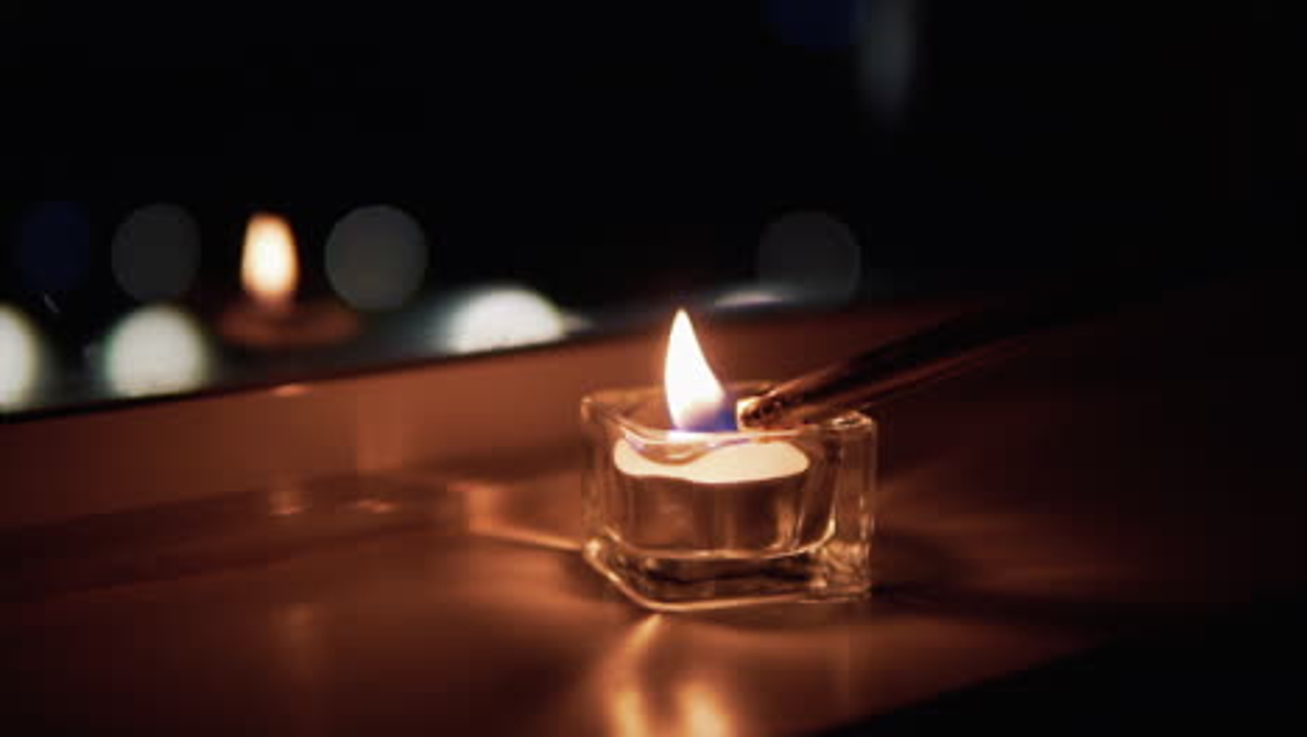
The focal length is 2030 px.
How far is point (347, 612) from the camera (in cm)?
35.4
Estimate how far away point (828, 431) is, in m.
0.35
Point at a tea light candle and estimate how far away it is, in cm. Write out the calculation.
Position in the image: (710, 473)
Edges: (677, 314), (741, 548)
Size in the image = sqrt((741 - 677)^2 + (548 - 314)^2) = 243 px
True size: about 4.2 cm
Depth = focal length * true size / size in the image = 2030 * 4.2 / 243 = 35.1 cm
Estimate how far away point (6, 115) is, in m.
0.42
